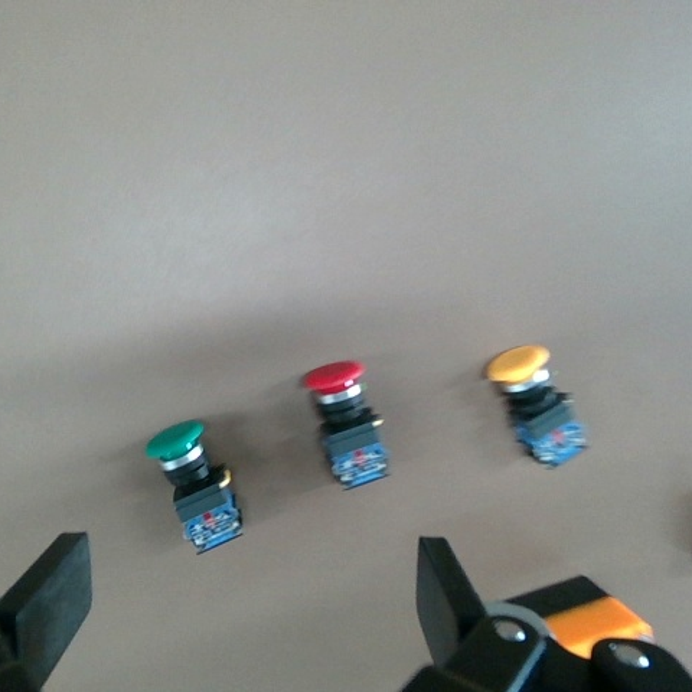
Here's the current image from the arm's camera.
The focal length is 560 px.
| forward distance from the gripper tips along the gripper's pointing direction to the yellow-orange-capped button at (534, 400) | 215 mm |
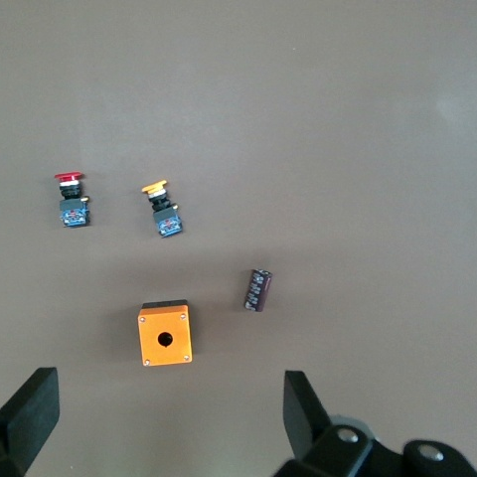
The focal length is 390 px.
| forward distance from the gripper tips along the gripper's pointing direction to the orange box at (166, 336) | 394 mm |
